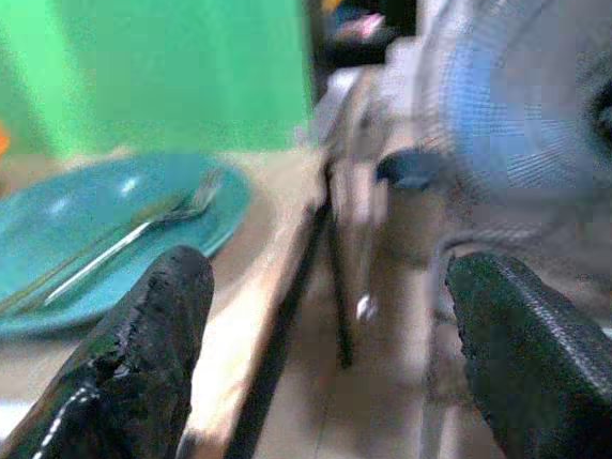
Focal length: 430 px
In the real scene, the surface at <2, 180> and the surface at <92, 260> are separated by 28cm, point to point.
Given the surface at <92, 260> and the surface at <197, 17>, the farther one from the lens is the surface at <197, 17>.
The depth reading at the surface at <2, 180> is 48cm.
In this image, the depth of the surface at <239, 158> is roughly 44cm.
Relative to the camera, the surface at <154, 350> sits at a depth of 7cm.
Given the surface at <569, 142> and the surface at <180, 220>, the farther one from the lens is the surface at <569, 142>.
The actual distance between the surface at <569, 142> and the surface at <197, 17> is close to 39cm.
